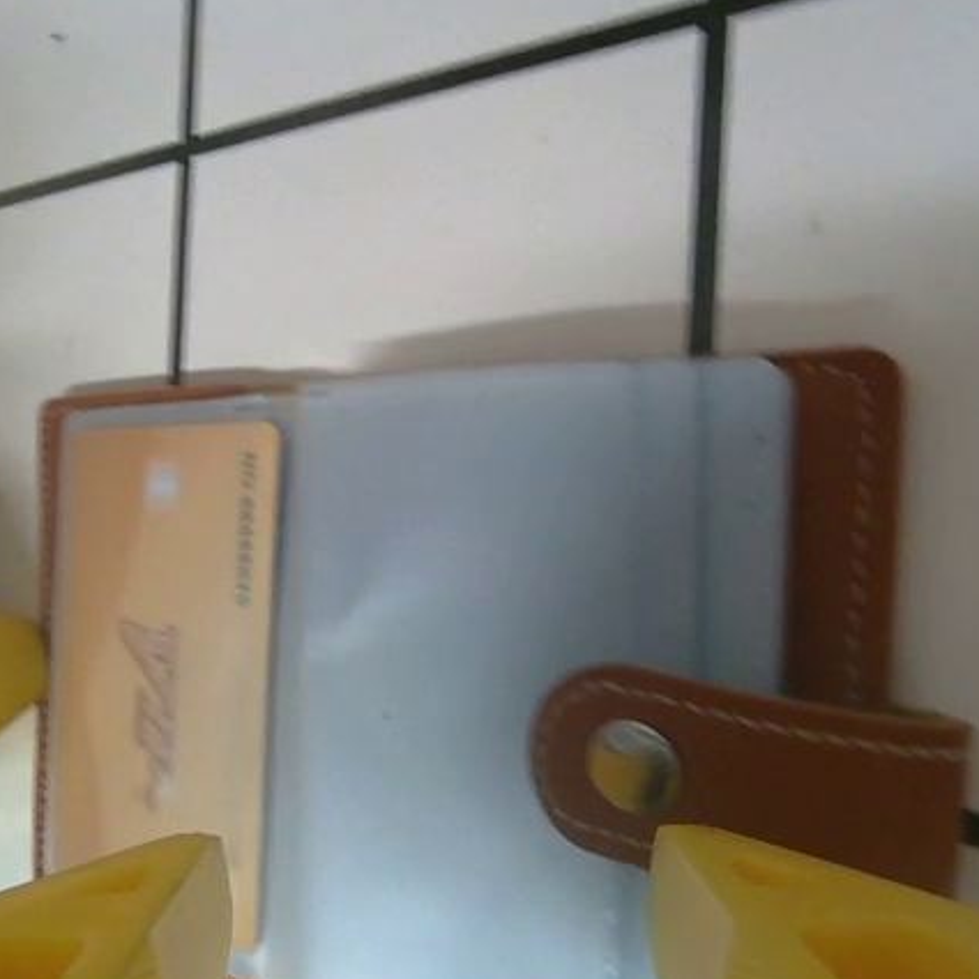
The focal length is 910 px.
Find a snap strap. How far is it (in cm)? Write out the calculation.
Position in the image: (696, 775)
Edges: (530, 754), (965, 808)
Size in the image = √((965 - 530)² + (808 - 754)²) = 438 px
Physical size ≈ 4.6 cm
Depth = focal length · physical size / size in the image = 910 · 4.6 / 438 = 9.6 cm
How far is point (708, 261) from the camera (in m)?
0.117
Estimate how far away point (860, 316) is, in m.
0.107
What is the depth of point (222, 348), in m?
0.165
